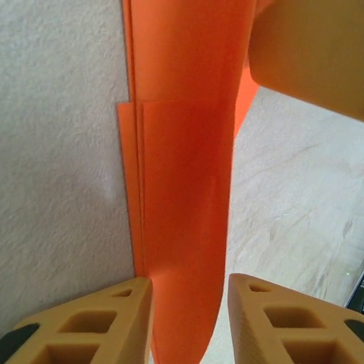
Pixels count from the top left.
### Could you estimate how far the folded paper at (180, 190) is from the camera?
Around 9.2 centimetres.

### Please report the distance between the lens and pixel (199, 155).
Approximately 9.1 centimetres.

### In this picture, how far from the camera is pixel (98, 272)?
About 8.3 centimetres.

### i need the depth for pixel (261, 233)
About 14.7 centimetres.

### Compute the depth of pixel (149, 295) in camera coordinates.
Approximately 8.4 centimetres.

